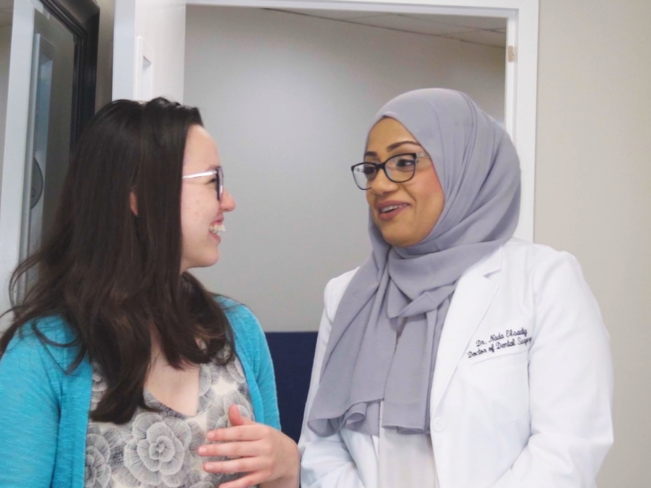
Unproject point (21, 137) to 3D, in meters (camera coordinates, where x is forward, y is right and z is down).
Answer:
(1.68, -0.65, -0.23)

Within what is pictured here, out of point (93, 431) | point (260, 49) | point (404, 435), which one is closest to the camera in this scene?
point (93, 431)

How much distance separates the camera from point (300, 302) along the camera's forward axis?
5033 millimetres

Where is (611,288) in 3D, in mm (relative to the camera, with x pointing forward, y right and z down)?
(2902, 1035, 159)

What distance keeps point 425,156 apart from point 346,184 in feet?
12.2

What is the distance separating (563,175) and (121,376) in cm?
212

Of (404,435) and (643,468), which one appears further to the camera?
(643,468)

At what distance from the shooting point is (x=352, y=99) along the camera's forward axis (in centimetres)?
524

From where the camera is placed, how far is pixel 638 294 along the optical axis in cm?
290

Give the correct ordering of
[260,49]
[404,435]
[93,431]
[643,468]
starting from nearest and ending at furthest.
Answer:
1. [93,431]
2. [404,435]
3. [643,468]
4. [260,49]

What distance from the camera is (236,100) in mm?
4874

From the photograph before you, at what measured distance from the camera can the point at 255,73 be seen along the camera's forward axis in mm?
4912

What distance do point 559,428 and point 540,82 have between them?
187 cm

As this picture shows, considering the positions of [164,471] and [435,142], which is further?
[435,142]

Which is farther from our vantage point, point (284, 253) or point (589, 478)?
point (284, 253)

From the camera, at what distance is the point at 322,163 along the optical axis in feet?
16.8

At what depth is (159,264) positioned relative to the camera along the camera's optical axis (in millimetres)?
1263

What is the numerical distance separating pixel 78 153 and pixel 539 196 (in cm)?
199

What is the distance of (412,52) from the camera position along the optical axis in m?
5.49

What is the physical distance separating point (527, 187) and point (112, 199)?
1.95 meters

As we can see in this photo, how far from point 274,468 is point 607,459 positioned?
2001mm

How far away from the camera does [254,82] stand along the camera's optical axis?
4911 millimetres

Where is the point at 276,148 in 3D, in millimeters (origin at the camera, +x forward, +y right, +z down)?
(4972, -308, -596)
